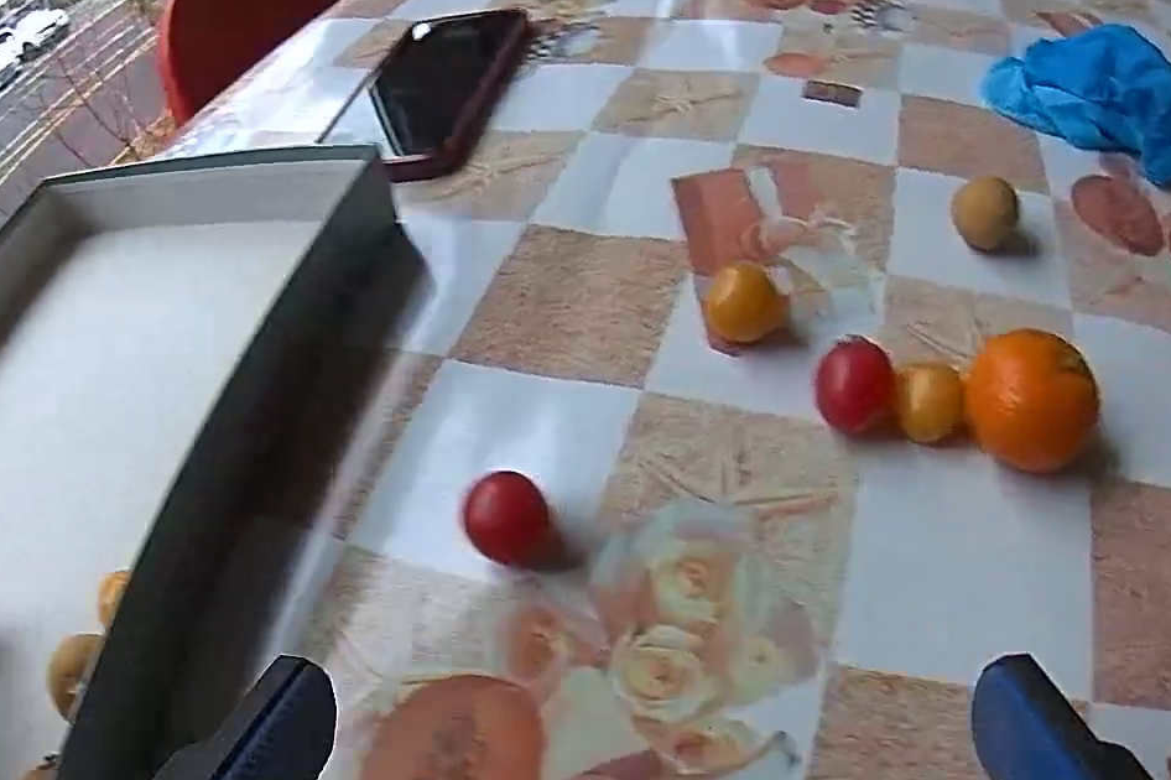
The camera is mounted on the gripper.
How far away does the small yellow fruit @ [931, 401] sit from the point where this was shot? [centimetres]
18.6 centimetres

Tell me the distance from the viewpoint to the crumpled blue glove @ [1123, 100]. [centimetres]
25.5 centimetres

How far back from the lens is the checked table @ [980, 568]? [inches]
6.8 inches

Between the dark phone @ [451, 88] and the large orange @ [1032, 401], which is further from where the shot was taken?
the dark phone

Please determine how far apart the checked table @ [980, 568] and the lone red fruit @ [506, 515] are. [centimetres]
11.5 centimetres

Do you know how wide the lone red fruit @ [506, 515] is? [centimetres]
2.0 centimetres

